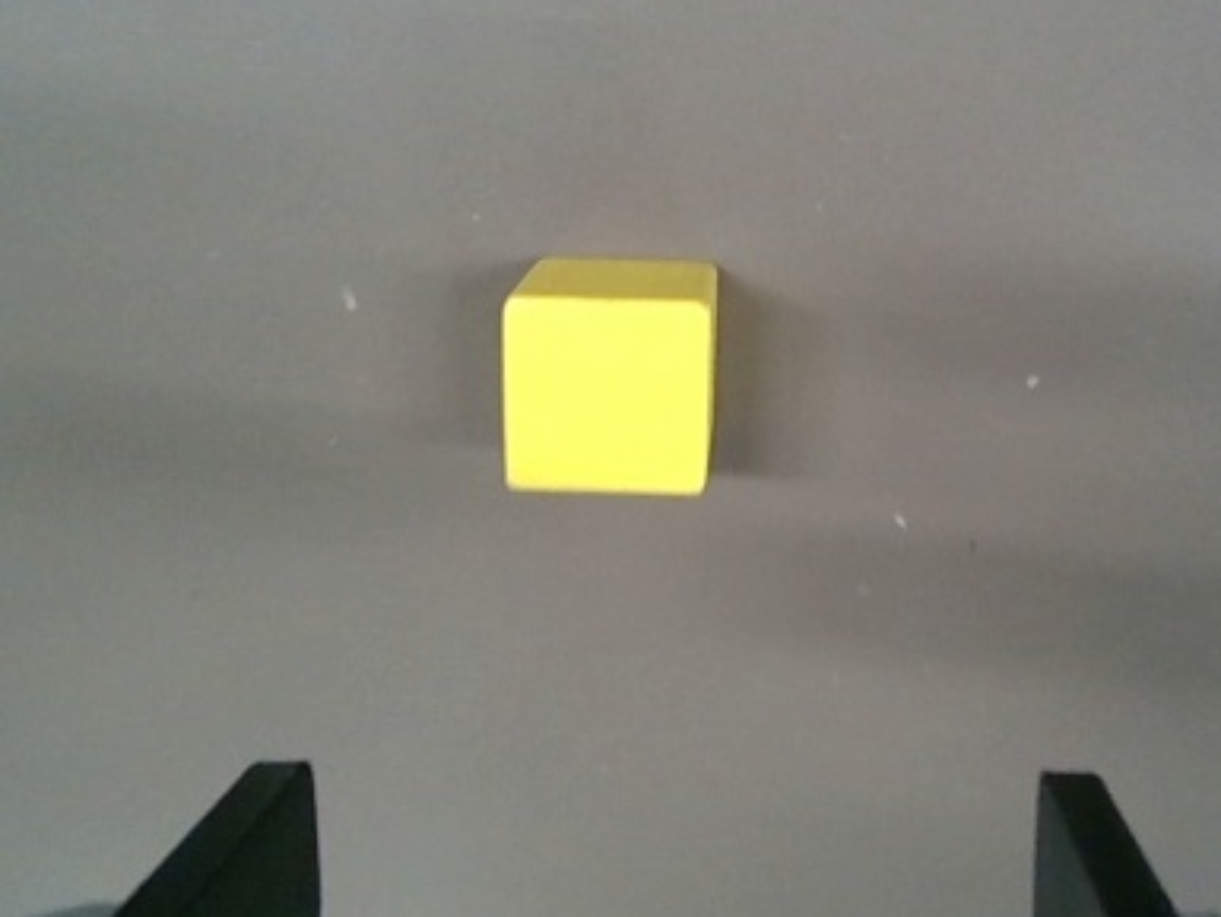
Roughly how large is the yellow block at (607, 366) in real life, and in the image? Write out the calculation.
True span ≈ 6.0 cm
Edges: (604, 489), (610, 261)
Span in pixels = √((610 − 604)² + (489 − 261)²) = 228 px
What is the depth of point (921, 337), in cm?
34.2
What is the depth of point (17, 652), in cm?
37.5
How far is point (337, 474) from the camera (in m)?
0.356
